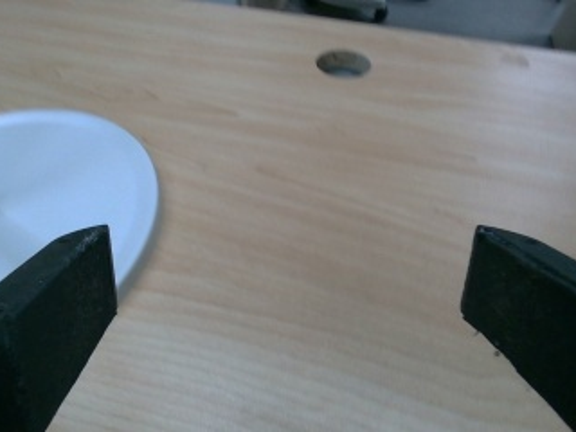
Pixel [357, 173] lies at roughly 10.5 in from the camera.
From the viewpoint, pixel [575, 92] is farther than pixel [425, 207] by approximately 3.5 in.
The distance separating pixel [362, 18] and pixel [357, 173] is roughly 66.8 in.
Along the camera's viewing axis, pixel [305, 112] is 12.2 in out.
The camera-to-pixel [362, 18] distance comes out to 67.8 in.
